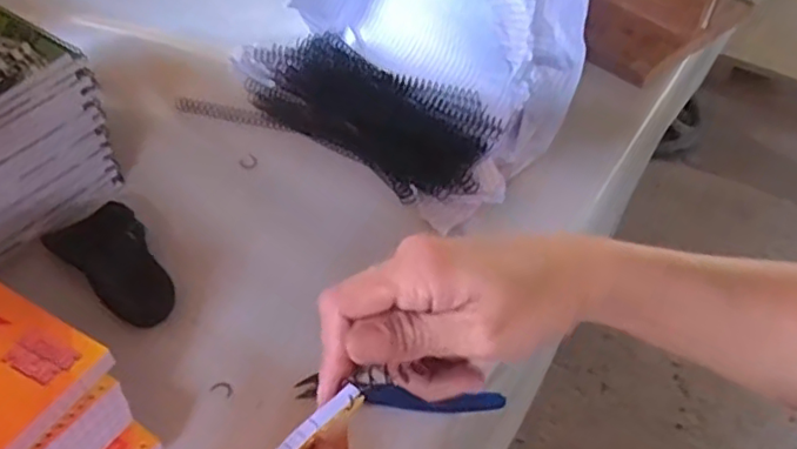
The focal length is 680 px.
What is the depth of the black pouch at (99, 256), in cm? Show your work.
Edge pixels: (66, 226), (163, 320)
Physical size ≈ 9.6 cm
Size in the image = √((163 − 66)² + (320 − 226)²) = 135 px
Distance = focal length × physical size / size in the image = 680 × 9.6 / 135 = 48.4 cm
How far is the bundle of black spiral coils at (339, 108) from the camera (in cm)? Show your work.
Edge pixels: (178, 102), (499, 131)
Physical size ≈ 28.4 cm
Size in the image = √((499 − 178)² + (131 − 102)²) = 322 px
Distance = focal length × physical size / size in the image = 680 × 28.4 / 322 = 60.0 cm
